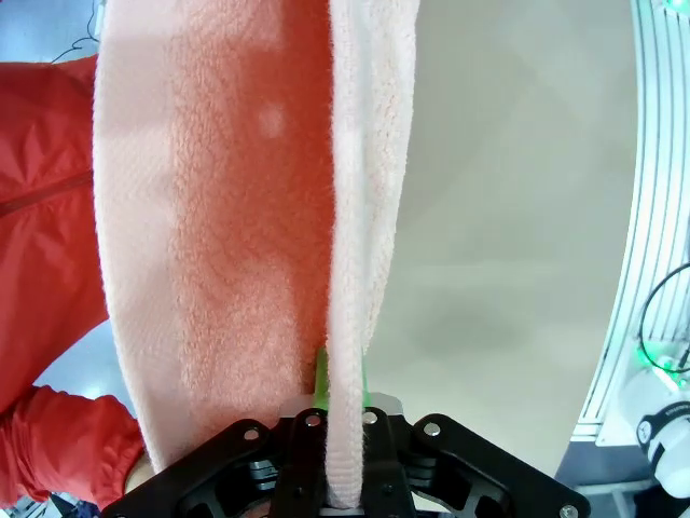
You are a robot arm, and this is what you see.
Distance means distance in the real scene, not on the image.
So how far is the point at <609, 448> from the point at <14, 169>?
2312 mm
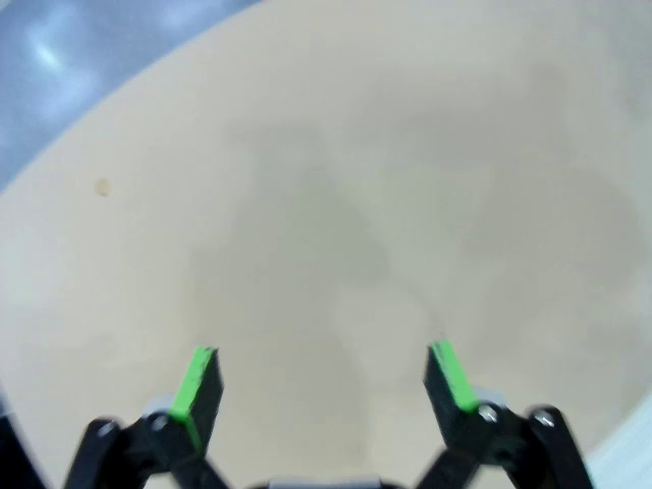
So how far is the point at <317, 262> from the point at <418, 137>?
142 mm
